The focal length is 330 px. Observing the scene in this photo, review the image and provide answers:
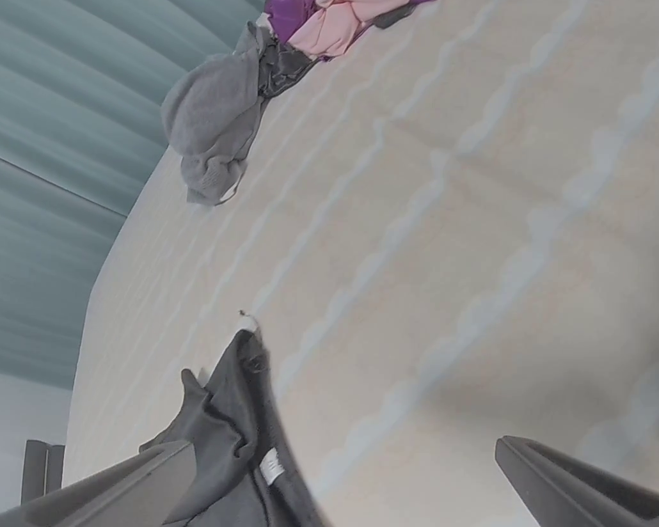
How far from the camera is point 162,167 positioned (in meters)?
1.053

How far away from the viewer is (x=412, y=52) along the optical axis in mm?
266

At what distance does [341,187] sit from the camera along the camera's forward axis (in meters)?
0.258

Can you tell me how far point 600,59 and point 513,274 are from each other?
5.52 inches

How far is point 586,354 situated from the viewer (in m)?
0.104

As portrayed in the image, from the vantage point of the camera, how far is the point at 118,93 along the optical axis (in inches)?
48.78

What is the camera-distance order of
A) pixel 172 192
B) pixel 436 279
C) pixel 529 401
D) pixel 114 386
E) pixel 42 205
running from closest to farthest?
pixel 529 401 < pixel 436 279 < pixel 114 386 < pixel 172 192 < pixel 42 205

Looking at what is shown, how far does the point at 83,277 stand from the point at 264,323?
195.8 centimetres

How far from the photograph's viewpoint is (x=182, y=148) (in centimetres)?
41.5

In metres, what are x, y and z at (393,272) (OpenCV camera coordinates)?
(0.037, 0.005, 0.191)

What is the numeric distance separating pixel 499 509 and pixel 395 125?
0.245m

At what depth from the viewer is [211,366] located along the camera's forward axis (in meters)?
0.297

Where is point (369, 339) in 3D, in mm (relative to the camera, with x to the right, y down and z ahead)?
(23, 43, 184)

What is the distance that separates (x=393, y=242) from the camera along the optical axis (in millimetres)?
200

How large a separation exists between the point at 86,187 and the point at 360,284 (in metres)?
1.763

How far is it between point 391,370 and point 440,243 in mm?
73

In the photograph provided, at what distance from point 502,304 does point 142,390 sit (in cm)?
47.2

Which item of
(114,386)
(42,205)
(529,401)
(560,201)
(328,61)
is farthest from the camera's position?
(42,205)

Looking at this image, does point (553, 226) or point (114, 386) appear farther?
point (114, 386)

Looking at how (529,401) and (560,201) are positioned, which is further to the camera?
(560,201)

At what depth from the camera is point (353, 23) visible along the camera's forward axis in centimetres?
34.6

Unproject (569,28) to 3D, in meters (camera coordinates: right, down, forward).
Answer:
(0.153, -0.154, 0.158)
